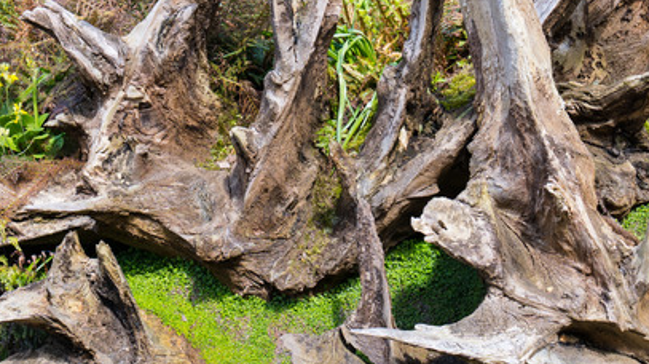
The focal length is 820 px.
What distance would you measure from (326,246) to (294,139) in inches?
22.6

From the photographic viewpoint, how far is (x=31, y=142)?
4936 mm

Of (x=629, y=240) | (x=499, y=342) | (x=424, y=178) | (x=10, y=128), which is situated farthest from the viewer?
(x=10, y=128)

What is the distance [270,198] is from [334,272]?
49 centimetres

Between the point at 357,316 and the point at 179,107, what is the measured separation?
6.02 feet

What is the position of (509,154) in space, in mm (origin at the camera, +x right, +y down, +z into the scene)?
(777, -119, 3451)

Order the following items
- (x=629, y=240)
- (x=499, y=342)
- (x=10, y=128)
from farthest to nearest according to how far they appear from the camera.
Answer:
(x=10, y=128) → (x=629, y=240) → (x=499, y=342)

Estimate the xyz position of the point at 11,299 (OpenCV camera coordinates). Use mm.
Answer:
(-1299, 485, 3428)

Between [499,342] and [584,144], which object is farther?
[584,144]

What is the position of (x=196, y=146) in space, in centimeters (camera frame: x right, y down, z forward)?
(-74, -21, 472)

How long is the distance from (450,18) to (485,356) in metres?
3.07

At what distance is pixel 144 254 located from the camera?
4.56 meters

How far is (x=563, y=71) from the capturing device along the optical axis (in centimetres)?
438

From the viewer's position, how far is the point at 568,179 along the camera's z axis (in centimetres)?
318

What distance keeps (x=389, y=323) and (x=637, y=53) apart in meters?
2.24

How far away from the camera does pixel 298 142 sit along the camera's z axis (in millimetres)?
4287

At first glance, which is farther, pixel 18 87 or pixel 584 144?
pixel 18 87

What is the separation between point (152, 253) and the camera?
14.8 ft

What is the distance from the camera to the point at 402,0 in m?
5.73

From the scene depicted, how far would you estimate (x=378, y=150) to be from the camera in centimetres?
420

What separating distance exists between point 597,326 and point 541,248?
397 millimetres

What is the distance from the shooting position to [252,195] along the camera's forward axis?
4078 mm

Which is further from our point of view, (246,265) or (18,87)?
(18,87)
